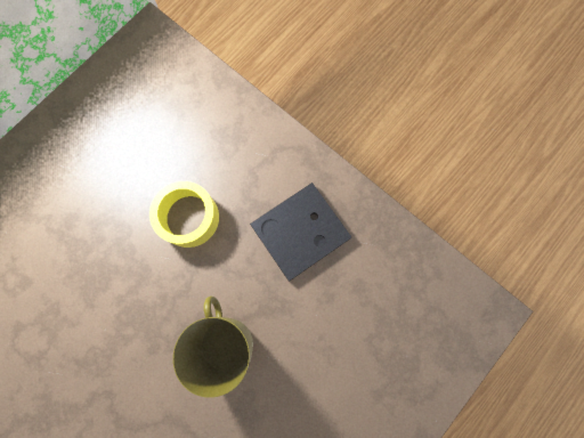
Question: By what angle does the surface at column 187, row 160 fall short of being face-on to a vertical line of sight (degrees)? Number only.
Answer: 0

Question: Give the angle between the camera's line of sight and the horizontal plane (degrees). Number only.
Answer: 78

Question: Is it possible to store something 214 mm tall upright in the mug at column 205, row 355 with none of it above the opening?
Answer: nope

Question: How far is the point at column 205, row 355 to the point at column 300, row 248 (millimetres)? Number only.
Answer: 225

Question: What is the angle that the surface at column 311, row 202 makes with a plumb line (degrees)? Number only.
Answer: 90

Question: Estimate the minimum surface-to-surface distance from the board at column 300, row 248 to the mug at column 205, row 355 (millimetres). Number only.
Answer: 96

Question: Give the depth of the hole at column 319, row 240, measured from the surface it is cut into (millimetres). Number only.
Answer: 8

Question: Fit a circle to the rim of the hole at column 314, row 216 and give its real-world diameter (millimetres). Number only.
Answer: 14

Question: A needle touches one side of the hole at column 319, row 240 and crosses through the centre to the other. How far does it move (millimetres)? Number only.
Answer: 20

